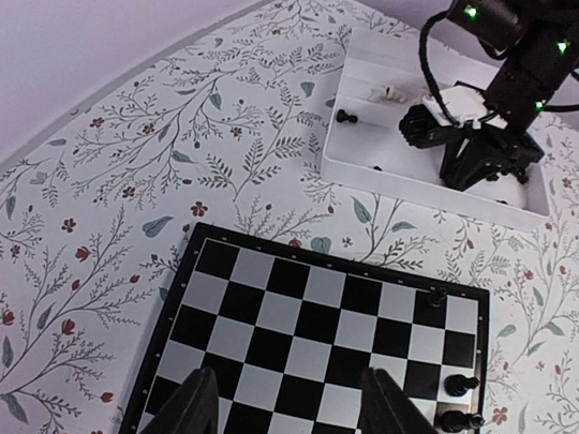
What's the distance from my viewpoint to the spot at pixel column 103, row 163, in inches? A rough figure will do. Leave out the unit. 15
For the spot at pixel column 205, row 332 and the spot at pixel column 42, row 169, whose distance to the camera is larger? spot at pixel column 42, row 169
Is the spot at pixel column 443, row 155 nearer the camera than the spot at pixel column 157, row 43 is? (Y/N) Y.
